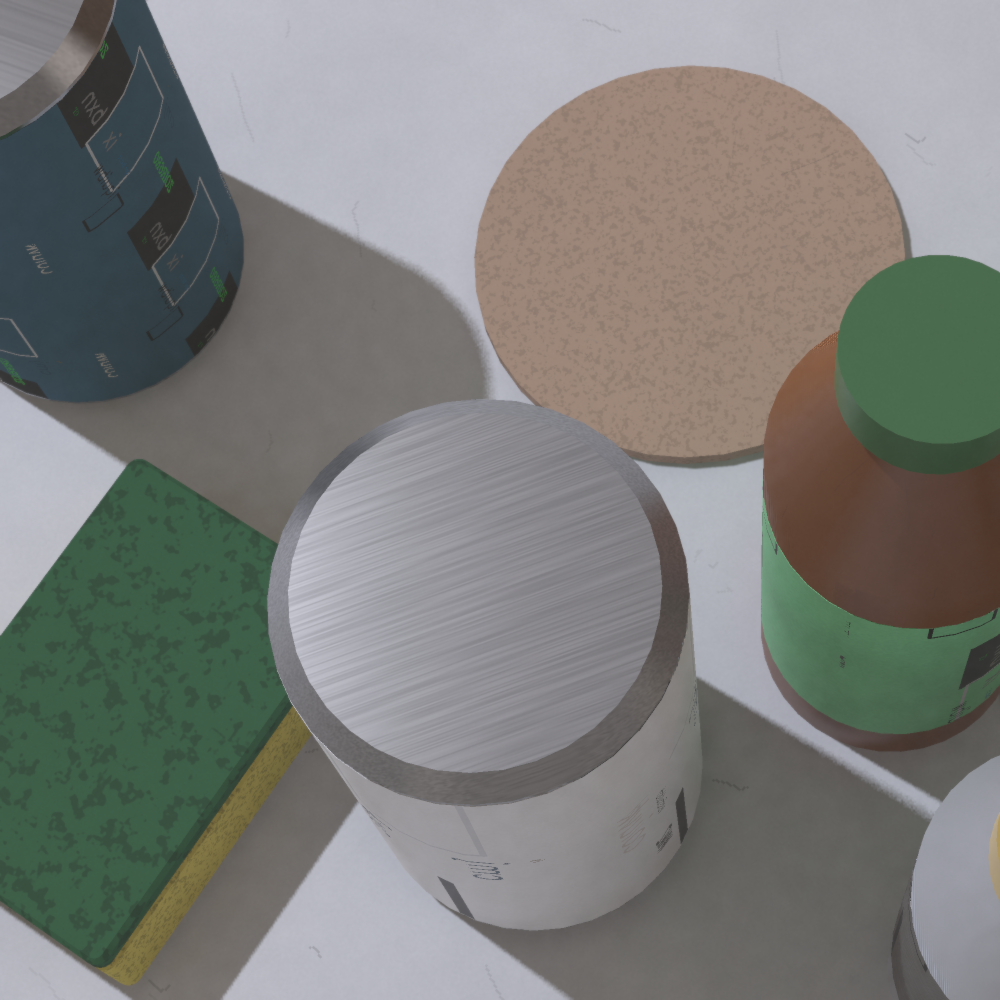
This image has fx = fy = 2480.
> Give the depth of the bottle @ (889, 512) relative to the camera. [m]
0.382 m
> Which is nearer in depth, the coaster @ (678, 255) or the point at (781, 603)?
The point at (781, 603)
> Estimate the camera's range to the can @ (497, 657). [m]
0.378 m
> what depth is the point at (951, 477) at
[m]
0.375 m
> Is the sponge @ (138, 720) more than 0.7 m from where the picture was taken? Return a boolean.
False
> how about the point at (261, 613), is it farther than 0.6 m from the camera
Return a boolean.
False
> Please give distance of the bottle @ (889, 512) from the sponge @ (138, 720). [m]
0.165 m
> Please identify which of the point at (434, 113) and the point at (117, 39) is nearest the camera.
The point at (117, 39)
